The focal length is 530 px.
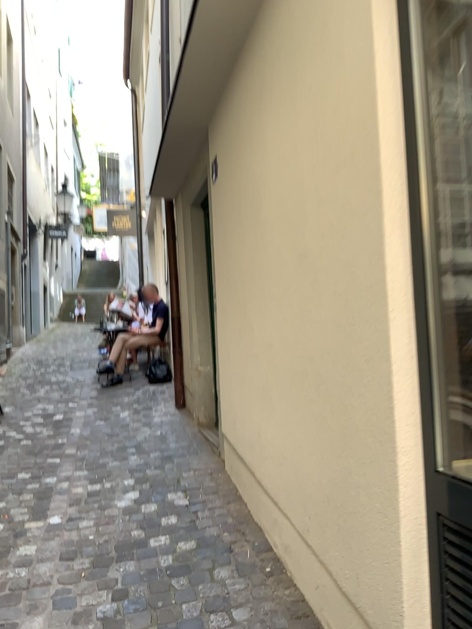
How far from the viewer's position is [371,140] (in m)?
1.44

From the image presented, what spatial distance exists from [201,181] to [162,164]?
442 mm

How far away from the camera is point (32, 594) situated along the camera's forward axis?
7.40 feet

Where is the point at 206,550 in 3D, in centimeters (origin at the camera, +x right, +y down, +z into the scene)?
(-15, 114, 254)

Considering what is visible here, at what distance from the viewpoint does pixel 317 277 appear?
1.87m

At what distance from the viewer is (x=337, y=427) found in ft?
5.70

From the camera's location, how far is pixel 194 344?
16.2 ft

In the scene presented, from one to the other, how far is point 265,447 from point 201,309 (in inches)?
91.8

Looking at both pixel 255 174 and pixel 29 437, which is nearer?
pixel 255 174

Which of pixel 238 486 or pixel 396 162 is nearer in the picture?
pixel 396 162

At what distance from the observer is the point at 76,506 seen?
3.10 meters

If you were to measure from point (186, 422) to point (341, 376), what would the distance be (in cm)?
343

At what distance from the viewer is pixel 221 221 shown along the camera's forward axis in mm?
3412

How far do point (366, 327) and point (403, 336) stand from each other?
0.14 metres

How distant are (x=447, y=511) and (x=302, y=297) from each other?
95 centimetres

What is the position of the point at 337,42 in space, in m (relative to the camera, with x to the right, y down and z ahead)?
(0.31, -0.84, 1.64)

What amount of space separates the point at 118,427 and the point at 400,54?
13.4 ft

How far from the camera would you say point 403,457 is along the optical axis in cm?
136

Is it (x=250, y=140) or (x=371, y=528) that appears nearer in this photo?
(x=371, y=528)

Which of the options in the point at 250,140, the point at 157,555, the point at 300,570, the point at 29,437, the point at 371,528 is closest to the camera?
the point at 371,528

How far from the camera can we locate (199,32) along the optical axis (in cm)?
267

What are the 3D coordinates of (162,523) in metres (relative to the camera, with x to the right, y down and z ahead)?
(-0.40, 1.14, 2.84)

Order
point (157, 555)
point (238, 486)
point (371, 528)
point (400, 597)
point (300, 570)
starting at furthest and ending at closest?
point (238, 486)
point (157, 555)
point (300, 570)
point (371, 528)
point (400, 597)
